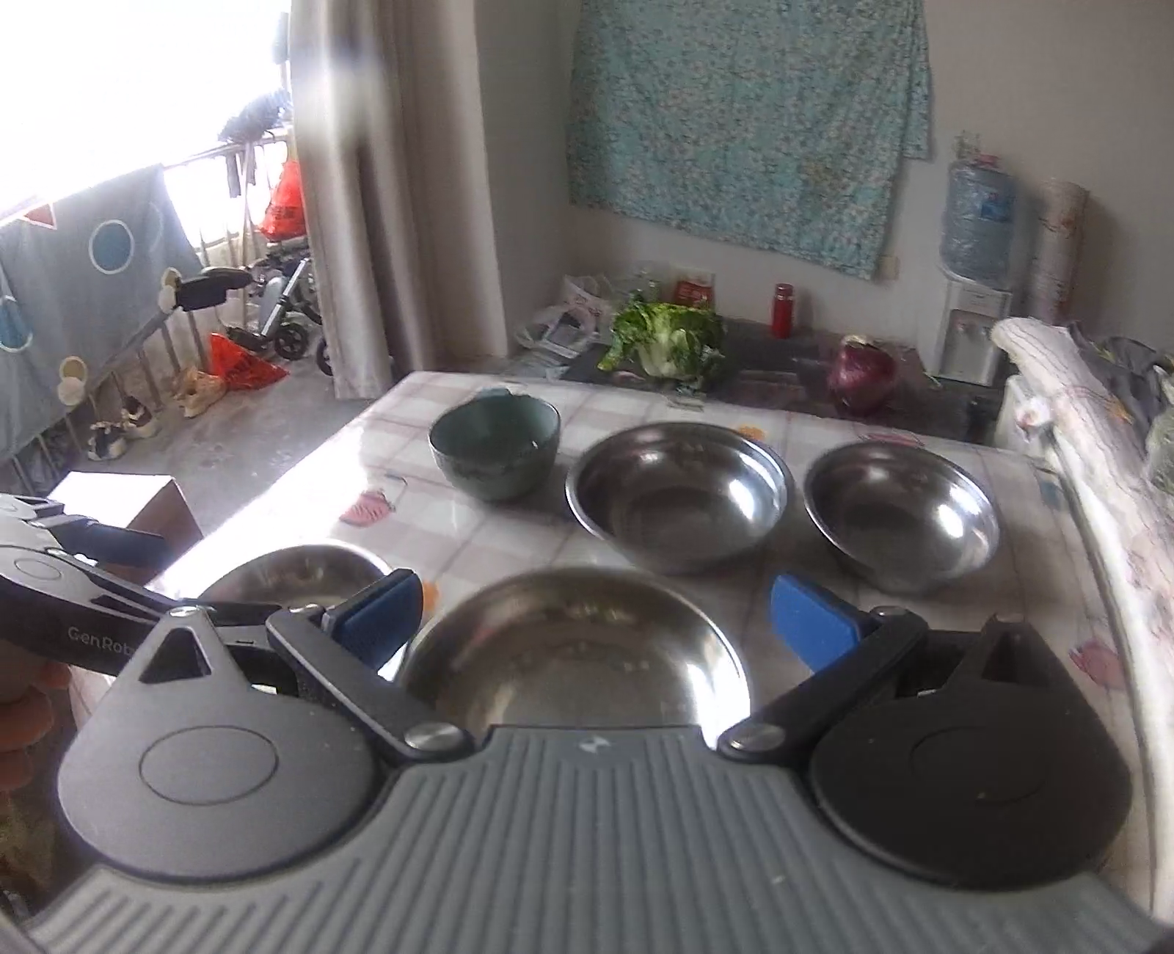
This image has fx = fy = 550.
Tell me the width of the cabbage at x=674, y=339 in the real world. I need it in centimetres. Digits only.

10.2

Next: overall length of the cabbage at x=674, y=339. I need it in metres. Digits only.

0.147

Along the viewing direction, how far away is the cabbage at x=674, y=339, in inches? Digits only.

27.9

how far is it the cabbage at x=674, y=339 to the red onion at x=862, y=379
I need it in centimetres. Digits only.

24.9

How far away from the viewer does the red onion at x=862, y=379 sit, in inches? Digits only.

24.5

